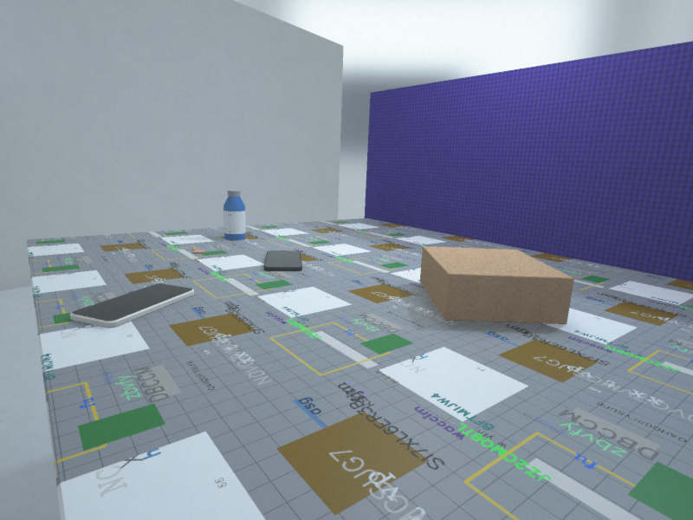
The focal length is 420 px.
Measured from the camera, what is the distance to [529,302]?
53.7 centimetres

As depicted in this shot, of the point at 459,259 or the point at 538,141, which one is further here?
the point at 538,141

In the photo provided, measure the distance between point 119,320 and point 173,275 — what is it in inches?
8.71

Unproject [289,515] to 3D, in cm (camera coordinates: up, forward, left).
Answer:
(-14.3, 23.5, 3.2)

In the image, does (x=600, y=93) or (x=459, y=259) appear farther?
(x=600, y=93)

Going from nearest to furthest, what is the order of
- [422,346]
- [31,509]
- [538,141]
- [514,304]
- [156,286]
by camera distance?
[422,346] < [514,304] < [156,286] < [538,141] < [31,509]

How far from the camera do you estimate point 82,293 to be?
0.590m

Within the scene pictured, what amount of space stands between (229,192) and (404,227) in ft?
1.867

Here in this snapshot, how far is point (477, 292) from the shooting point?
533 mm

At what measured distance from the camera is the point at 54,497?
1228 mm

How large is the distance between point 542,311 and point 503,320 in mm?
51

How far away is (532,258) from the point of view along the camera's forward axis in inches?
25.04

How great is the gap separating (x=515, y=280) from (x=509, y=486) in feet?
1.024

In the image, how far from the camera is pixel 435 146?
1234mm

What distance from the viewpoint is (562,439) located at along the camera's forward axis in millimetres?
310

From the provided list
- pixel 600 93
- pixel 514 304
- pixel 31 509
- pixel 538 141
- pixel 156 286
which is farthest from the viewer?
pixel 31 509

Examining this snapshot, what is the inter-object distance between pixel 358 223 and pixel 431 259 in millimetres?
770

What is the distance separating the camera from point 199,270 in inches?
28.76

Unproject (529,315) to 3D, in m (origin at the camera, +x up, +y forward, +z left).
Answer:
(-0.071, 0.541, -0.236)

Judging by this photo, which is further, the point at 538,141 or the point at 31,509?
the point at 31,509

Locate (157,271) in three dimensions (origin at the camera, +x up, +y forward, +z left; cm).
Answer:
(-2.0, 71.5, 32.2)

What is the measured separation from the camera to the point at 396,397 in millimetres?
358

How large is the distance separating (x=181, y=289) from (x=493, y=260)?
453 mm
